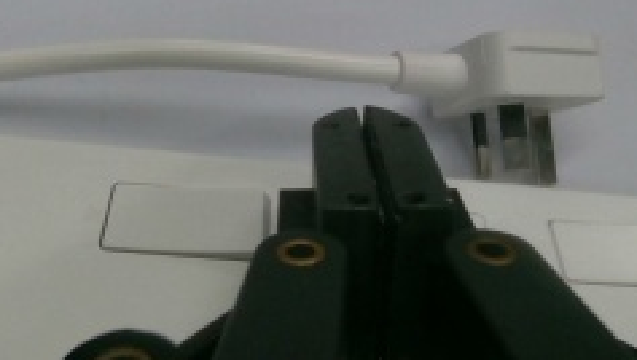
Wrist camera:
The distance between the lens and the white plug located at 522,73 is 13.7 cm.
The surface at 25,245 has a depth from the camera of 9.8 cm.
The additional distance from the camera to the surface at 92,100, beyond the surface at 44,321, is 5.4 cm.
The z-distance from the camera to the surface at 530,76 is 13.7 cm.
The z-distance from the camera to the surface at 606,278 is 11.9 cm.
From the lens, the surface at 47,92 is about 14.5 cm away.
The surface at 186,100 sits 15.3 cm from the camera.
